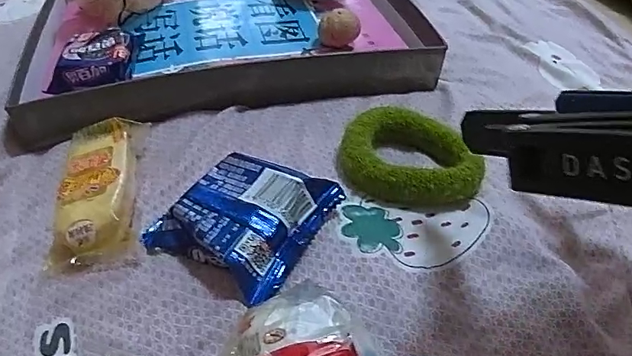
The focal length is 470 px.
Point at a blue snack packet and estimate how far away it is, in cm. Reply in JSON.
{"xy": [244, 221], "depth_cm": 19.8}
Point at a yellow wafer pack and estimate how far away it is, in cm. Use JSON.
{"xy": [91, 195], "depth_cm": 21.4}
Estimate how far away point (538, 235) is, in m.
0.22
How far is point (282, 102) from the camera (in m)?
0.30
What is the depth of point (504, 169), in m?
0.26
